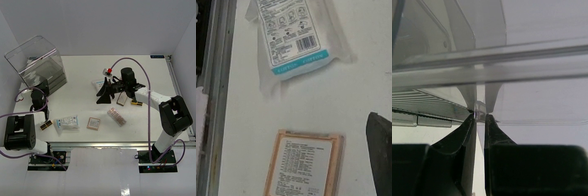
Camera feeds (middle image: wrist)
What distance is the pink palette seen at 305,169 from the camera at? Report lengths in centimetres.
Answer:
32 cm from the camera.
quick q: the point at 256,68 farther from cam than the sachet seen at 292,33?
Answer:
yes
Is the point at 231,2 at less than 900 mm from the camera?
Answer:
yes
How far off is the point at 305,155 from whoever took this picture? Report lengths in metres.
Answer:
Maybe 0.32 m.
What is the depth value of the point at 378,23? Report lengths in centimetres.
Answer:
Around 34 cm.
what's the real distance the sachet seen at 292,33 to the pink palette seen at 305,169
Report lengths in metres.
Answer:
About 0.14 m.
